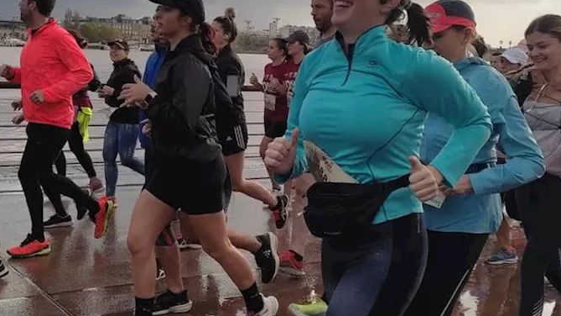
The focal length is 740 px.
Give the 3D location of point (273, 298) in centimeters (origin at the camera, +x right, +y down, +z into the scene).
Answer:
(-4, 85, 453)

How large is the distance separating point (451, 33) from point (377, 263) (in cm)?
139

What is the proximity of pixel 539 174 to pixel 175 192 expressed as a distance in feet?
5.99

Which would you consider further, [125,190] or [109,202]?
[125,190]

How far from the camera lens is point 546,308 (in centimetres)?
539

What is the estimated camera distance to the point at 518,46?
6.56 m

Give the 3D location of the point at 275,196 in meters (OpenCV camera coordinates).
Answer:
(-0.05, 0.35, 6.97)

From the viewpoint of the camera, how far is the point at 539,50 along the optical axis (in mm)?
4062

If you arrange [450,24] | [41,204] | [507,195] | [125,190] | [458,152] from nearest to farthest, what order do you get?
1. [458,152]
2. [450,24]
3. [41,204]
4. [507,195]
5. [125,190]

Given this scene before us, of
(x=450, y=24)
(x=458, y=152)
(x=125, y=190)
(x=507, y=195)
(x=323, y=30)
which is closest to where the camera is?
(x=458, y=152)

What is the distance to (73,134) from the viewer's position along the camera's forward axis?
773 cm

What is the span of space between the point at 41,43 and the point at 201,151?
7.81ft

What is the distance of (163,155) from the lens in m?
3.98

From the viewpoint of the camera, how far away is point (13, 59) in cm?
2366

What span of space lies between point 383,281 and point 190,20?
6.71ft

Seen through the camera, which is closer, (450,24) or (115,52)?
(450,24)

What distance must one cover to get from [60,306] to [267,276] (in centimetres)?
140

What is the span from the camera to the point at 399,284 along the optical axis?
8.41 ft

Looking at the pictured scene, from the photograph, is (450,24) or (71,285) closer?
(450,24)

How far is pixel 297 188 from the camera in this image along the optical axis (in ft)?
9.55

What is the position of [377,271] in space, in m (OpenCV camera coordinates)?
(0.32, 0.38, 2.54)

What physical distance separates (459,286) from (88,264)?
3.24 metres

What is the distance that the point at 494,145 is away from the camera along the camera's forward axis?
3.54 meters
